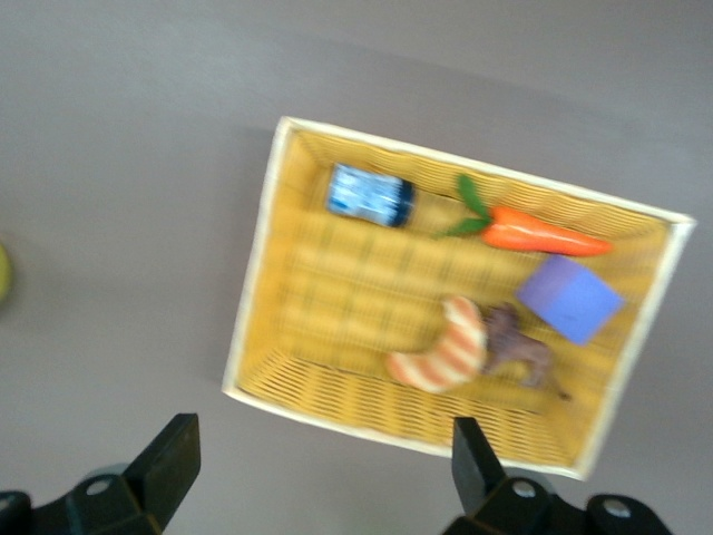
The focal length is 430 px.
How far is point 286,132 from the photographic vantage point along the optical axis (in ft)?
1.227

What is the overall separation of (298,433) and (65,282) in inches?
12.25

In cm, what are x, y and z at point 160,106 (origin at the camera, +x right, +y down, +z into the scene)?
(-20.0, -16.4, 43.1)

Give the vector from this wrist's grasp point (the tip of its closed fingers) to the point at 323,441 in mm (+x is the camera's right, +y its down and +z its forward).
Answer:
(-32, 147, 351)

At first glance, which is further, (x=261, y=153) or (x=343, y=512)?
(x=343, y=512)

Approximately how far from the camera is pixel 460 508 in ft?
1.764

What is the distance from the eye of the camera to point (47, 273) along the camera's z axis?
46.7 centimetres

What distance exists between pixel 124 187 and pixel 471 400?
17.62 inches

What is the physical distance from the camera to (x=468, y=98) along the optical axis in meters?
0.433

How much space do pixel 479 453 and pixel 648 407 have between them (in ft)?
1.668

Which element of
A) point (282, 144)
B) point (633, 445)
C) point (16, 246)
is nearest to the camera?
point (282, 144)

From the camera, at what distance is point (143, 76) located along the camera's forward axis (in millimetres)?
424

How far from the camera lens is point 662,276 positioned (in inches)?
16.19

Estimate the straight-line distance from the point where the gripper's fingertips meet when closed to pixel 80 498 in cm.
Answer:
8.4

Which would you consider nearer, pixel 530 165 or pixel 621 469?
pixel 530 165

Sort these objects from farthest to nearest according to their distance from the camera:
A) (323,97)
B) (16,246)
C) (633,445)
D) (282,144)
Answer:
(633,445)
(16,246)
(323,97)
(282,144)

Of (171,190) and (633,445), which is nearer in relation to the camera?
(171,190)

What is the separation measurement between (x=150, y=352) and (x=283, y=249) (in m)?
0.204

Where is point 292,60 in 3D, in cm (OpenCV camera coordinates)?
(-6.6, -20.6, 42.3)

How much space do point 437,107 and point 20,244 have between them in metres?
0.465

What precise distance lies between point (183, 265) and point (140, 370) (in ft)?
0.449

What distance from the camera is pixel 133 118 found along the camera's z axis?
433mm

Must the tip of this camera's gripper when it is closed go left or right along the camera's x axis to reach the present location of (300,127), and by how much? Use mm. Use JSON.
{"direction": "left", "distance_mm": 41}

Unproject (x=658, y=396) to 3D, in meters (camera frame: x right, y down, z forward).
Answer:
(0.355, 0.151, 0.506)

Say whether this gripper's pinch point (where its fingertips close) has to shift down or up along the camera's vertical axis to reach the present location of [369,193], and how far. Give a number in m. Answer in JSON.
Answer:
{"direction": "up", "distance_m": 0.129}

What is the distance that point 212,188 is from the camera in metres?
0.448

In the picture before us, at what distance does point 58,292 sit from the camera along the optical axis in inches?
18.56
